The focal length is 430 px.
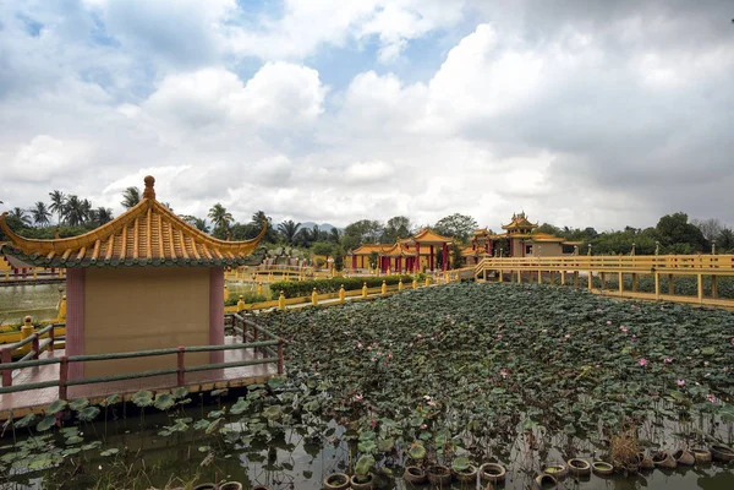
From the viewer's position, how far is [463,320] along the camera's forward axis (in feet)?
46.1

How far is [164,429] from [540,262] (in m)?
23.0

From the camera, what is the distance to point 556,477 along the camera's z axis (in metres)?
5.23

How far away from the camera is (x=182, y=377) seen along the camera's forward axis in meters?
7.16

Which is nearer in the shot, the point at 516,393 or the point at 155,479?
the point at 155,479

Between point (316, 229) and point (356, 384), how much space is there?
237 feet

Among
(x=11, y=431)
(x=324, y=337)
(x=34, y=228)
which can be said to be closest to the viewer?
(x=11, y=431)

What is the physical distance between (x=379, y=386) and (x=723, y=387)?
640cm

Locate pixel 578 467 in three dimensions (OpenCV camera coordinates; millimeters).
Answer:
(2655, 2793, 5391)

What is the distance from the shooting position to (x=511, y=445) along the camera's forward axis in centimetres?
618

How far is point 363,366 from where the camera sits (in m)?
9.23

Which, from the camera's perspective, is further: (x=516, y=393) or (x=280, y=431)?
(x=516, y=393)

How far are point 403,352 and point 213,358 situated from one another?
15.2ft

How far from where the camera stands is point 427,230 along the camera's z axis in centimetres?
4106

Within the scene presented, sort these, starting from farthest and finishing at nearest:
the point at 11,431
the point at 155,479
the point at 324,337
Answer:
the point at 324,337, the point at 11,431, the point at 155,479

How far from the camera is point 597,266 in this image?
20.7m

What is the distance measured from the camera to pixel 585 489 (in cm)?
511

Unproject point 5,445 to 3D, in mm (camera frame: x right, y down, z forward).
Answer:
(-5203, 2879, 6168)

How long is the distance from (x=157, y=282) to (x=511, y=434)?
6418 mm

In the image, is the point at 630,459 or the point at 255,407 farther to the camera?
the point at 255,407

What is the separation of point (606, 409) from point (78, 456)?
7.83 meters

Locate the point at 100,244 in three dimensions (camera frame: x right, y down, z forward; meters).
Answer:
(-4.59, -0.01, 7.40)

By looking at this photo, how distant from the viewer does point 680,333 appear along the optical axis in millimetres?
10391
